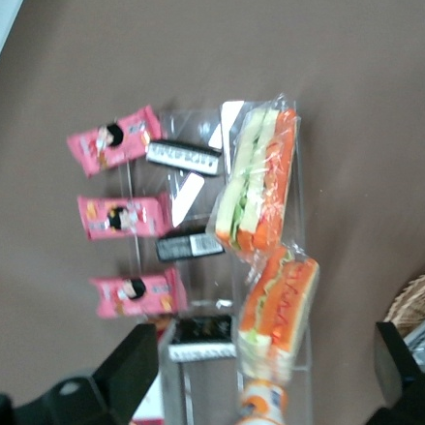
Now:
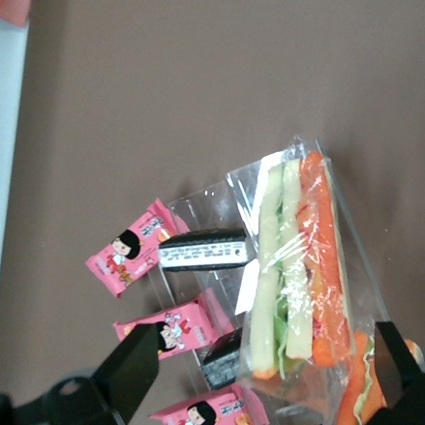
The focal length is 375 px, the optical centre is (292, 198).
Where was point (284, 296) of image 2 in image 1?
[245, 194]
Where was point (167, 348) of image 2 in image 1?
[122, 228]
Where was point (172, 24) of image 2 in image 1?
out of view
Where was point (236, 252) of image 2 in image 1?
[210, 164]
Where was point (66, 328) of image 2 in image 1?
[25, 192]
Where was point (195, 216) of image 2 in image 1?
[174, 130]
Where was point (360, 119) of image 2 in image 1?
[330, 99]
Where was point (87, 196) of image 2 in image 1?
[79, 83]
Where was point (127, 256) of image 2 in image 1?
[109, 144]
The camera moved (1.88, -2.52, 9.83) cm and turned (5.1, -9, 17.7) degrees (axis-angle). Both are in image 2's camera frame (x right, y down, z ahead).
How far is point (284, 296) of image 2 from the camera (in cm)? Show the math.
Match in image 1: (245, 194)
Lens distortion: small
Without the rotation = (245, 194) rotated by (-5.1, 9, -17.7) degrees = (309, 232)
Parallax in y = 232 - 296 = -64 px
Pixels from centre = 232 - 198 = 34 px
Depth = (focal length * move down - pixels from centre * move ahead) / parallax = (375 * (-2.52) - 34 * 9.83) / (-64) = (-945 - 334.22) / (-64) = -1279.22 / (-64) = 20.0 cm
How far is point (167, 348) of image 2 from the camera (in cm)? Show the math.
Match in image 1: (122, 228)
Lens distortion: small
Without the rotation = (122, 228) rotated by (-5.1, 9, -17.7) degrees = (207, 299)
Parallax in y = 299 - 348 = -49 px
Pixels from centre = 299 - 198 = 101 px
Depth = (focal length * move down - pixels from centre * move ahead) / parallax = (375 * (-2.52) - 101 * 9.83) / (-49) = (-945 - 992.83) / (-49) = -1937.83 / (-49) = 39.5 cm
